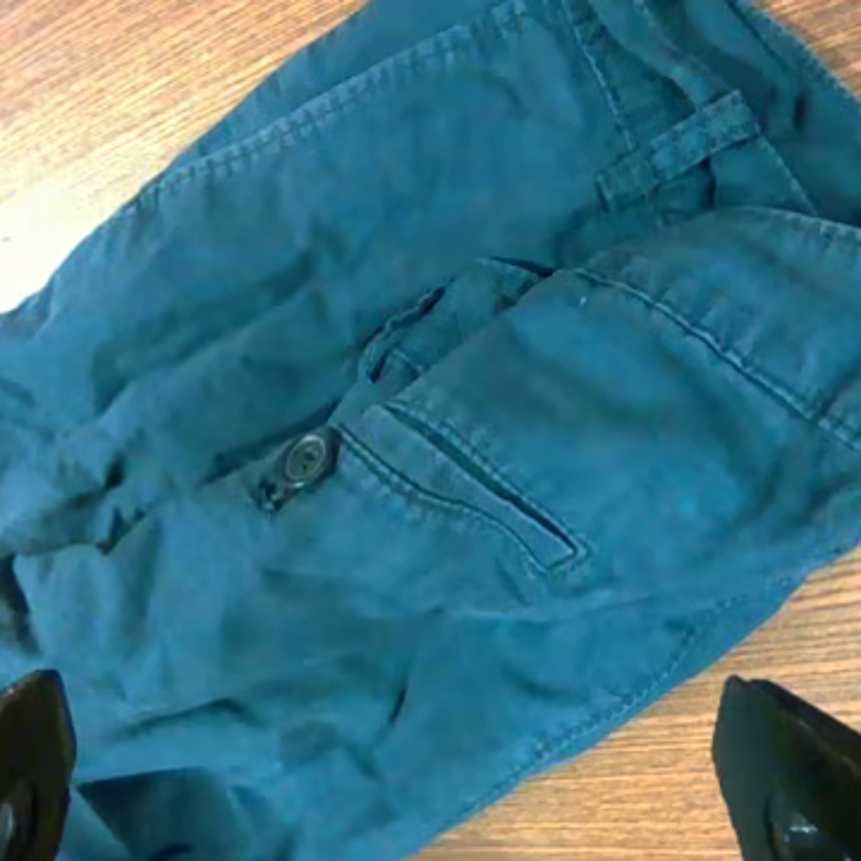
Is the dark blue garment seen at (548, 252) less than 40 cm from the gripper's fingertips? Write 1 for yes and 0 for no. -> 1
